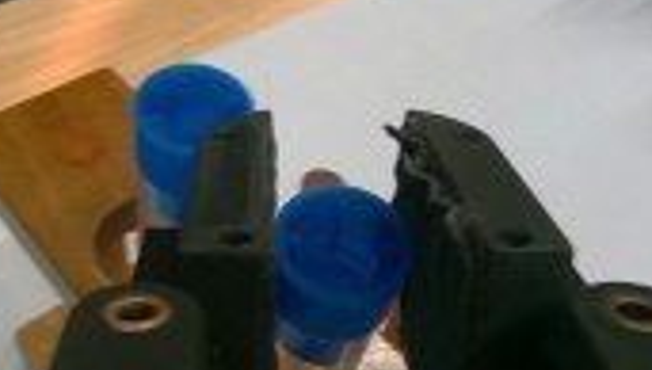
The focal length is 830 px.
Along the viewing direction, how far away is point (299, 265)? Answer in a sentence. The estimated depth of point (299, 265) from the camera is 86 mm.
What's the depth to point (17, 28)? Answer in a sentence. The camera sees point (17, 28) at a depth of 336 mm.
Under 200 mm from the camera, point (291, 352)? yes
